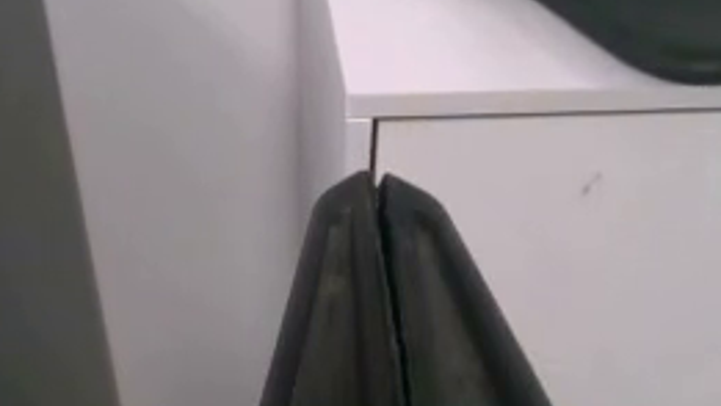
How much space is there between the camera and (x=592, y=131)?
32.8cm

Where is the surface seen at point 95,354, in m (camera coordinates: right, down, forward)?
(-0.201, 0.115, 0.673)

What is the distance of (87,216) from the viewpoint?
0.632 m

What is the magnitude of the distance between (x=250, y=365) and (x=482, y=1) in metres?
0.459

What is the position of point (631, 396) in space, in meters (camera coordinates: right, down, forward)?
(0.127, 0.091, 0.429)

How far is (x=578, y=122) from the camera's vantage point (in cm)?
32.5

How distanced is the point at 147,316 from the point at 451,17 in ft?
1.418

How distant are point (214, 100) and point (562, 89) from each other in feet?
1.030

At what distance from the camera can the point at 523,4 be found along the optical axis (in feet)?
1.217

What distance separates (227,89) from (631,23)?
30.6cm

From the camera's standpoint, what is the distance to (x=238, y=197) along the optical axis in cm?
63.6

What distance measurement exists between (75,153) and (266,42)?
151mm

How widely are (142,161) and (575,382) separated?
330 mm

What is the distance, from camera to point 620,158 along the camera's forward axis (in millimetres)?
338

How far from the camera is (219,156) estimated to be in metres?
0.612

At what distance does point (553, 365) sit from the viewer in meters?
0.408

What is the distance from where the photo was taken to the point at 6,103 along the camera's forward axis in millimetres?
455

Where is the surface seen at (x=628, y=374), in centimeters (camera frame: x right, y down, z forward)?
(12.2, 7.9, 41.8)
